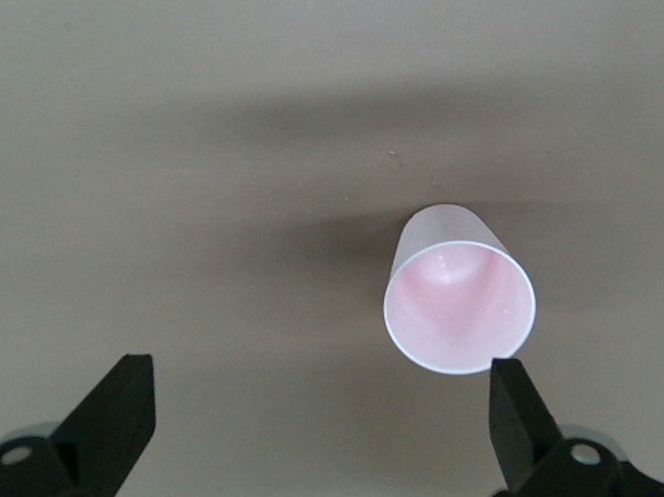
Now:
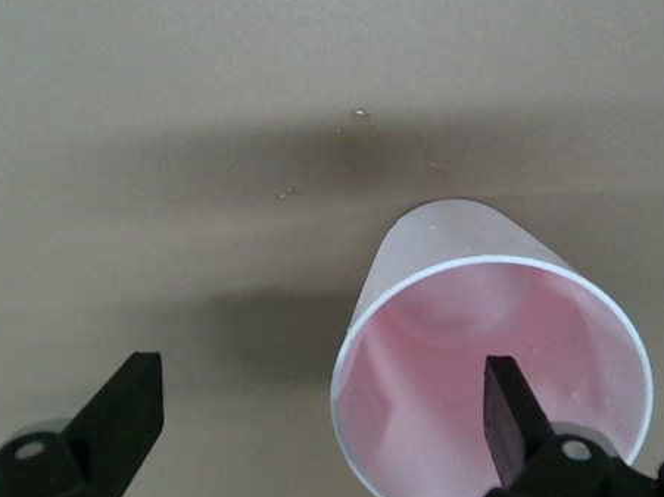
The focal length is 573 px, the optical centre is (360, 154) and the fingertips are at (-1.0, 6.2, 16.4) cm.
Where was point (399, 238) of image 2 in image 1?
[415, 228]
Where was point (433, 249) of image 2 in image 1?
[435, 235]
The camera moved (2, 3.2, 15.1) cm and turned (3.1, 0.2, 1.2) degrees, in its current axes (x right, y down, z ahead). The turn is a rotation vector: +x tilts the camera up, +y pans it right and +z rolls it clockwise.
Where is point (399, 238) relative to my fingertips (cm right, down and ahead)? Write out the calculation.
Match in image 1: (415, 228)
Lens distortion: small, but the parallax is too slight for a reliable depth
Estimated depth ~ 17.9 cm
Right of the camera = (x - centre x) * depth / focal length = (399 - 360) * 17.9 / 573 = 1.2 cm
Down from the camera = (y - centre y) * depth / focal length = (238 - 154) * 17.9 / 573 = 2.6 cm
Offset = (right, down, depth) - fingertips = (1.2, 2.6, 17.9) - (-1.0, 6.2, 16.4) = (2.2, -3.6, 1.5) cm
Between the fingers? no
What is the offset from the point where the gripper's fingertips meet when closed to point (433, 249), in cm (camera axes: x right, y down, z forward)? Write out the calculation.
Match in image 1: (435, 235)
Lens distortion: small, but the parallax is too slight for a reliable depth
Estimated depth ~ 14.7 cm
Right of the camera = (x - centre x) * depth / focal length = (433 - 360) * 14.7 / 573 = 1.9 cm
Down from the camera = (y - centre y) * depth / focal length = (249 - 154) * 14.7 / 573 = 2.4 cm
Offset = (right, down, depth) - fingertips = (1.9, 2.4, 14.7) - (-1.0, 6.2, 16.4) = (2.9, -3.8, -1.7) cm
Between the fingers? no
